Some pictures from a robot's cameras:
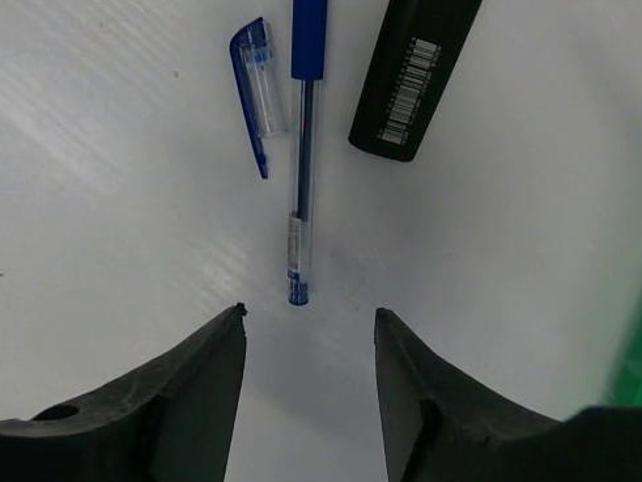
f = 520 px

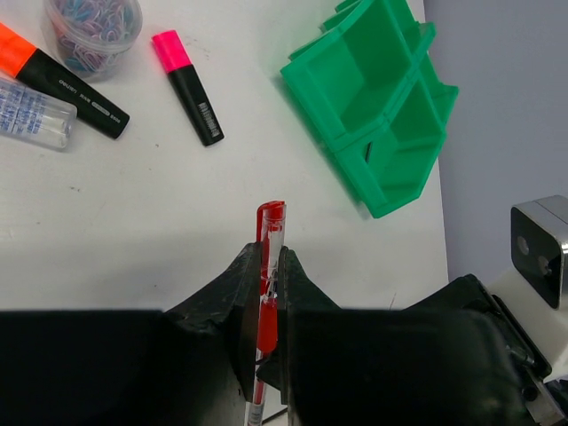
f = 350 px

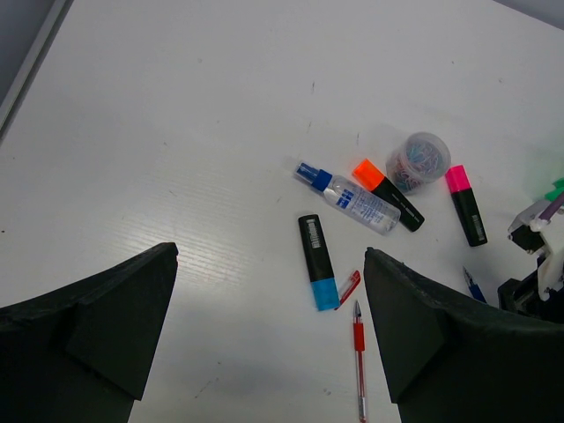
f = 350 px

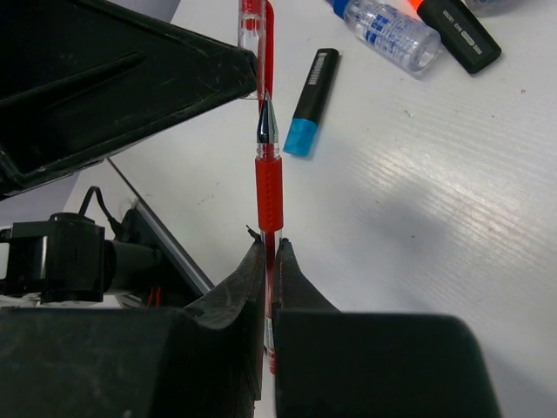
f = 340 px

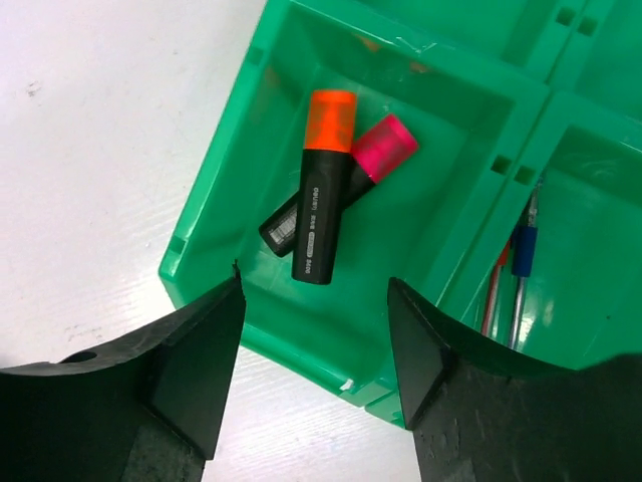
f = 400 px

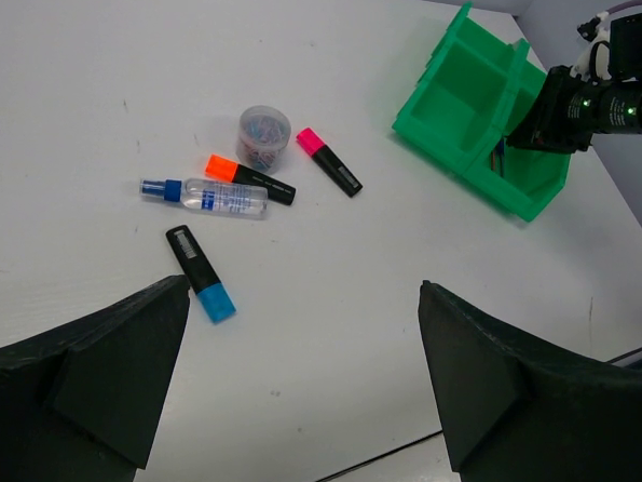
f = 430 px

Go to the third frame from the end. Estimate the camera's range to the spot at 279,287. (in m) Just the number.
0.094
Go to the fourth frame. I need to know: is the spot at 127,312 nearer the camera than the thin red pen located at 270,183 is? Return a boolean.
true
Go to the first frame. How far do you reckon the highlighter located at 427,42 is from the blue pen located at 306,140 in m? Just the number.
0.050
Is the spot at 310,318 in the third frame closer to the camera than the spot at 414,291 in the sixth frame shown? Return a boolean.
true
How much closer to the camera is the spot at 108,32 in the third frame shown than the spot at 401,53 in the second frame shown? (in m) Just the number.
0.077
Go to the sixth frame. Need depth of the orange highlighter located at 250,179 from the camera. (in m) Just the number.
0.477
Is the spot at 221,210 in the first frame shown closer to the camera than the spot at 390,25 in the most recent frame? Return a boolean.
true
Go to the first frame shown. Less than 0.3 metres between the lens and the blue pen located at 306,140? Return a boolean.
true
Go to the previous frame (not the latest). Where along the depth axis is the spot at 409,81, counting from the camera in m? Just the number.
0.190
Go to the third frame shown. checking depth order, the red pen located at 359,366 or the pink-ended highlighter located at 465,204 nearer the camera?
red pen
